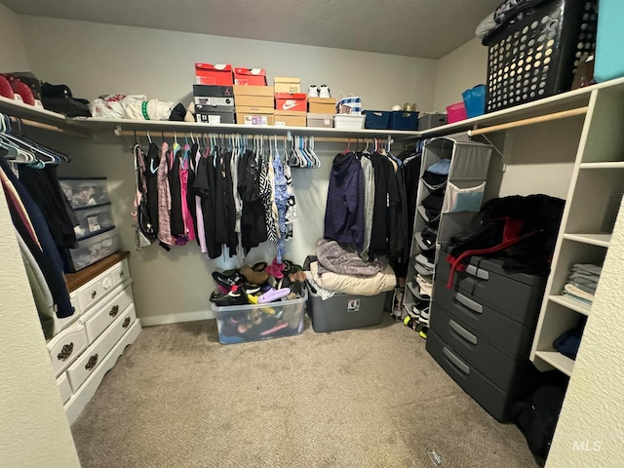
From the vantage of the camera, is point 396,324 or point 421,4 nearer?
point 421,4

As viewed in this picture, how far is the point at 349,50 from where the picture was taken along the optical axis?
7.02ft

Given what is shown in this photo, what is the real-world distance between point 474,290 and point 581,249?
51 cm

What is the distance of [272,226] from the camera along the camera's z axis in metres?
1.92

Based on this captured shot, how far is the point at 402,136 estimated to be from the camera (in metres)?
2.15

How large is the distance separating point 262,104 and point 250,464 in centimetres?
214

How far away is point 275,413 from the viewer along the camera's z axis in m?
1.43

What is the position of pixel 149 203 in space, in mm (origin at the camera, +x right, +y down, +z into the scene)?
(-1167, -221, 1777)

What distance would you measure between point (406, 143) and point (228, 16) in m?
1.75

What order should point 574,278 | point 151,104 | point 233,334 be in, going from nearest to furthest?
point 574,278
point 151,104
point 233,334

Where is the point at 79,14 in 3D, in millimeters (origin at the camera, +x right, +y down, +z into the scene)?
(-1562, -1477, 1661)

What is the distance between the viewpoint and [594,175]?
1088 mm

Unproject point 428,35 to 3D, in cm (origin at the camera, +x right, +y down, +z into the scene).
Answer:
(90, -153, 191)

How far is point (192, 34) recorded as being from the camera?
1889 millimetres

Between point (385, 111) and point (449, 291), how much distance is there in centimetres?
150

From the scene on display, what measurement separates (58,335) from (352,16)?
2628 mm

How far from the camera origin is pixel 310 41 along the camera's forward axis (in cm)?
200

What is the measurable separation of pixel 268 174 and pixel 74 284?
136 centimetres

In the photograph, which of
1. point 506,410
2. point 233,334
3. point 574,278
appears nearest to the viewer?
point 574,278

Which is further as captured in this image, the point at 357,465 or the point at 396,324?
the point at 396,324

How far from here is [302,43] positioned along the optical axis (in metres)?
2.03

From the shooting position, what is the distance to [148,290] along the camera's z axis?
220 cm

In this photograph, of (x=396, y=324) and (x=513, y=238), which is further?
(x=396, y=324)
